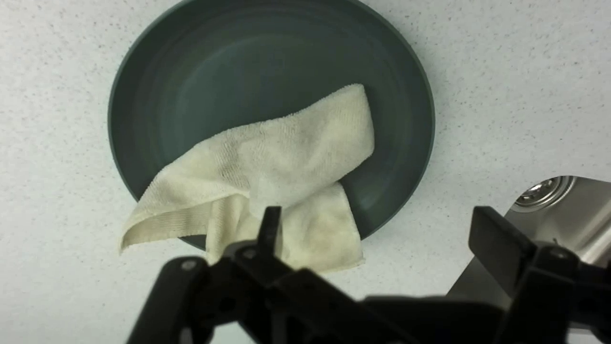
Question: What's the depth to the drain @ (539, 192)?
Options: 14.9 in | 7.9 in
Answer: 14.9 in

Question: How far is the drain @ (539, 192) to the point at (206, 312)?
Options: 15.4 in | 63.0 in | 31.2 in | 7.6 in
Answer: 15.4 in

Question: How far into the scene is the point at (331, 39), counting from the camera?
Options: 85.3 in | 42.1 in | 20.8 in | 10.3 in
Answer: 10.3 in

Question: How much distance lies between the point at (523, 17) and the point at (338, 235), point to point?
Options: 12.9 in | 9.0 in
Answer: 9.0 in

